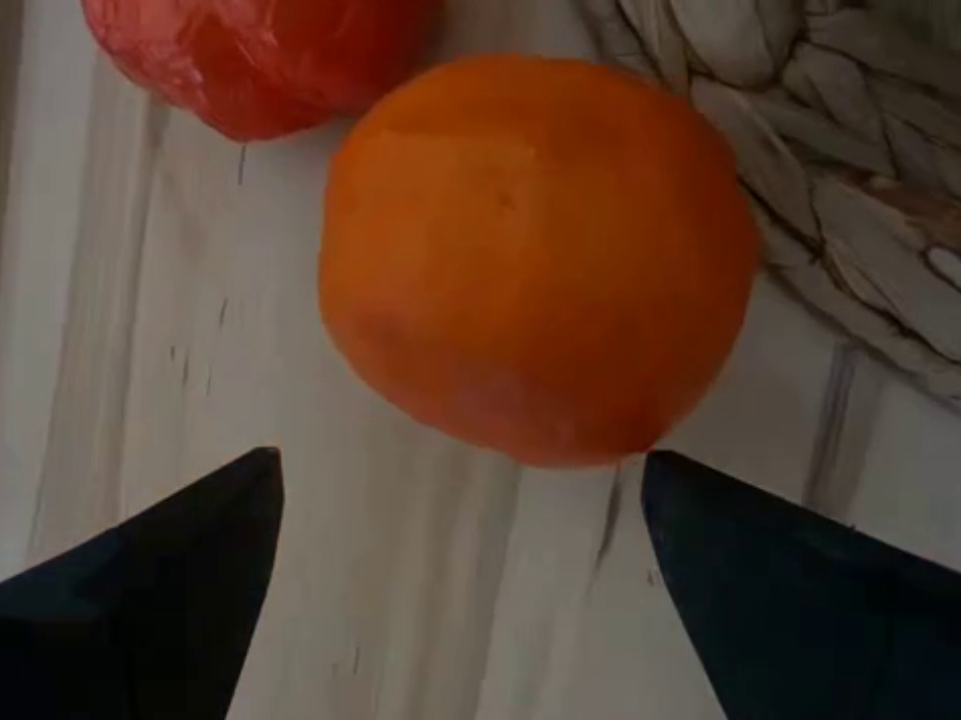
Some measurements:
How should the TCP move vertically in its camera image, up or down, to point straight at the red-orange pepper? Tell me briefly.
Up in the wrist-cam view.
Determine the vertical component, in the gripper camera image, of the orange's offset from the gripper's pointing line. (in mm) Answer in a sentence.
Move 40 millimeters up.
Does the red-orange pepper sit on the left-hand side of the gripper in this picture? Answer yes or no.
yes
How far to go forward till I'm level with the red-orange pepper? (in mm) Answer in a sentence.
The red-orange pepper is 39 millimeters ahead.
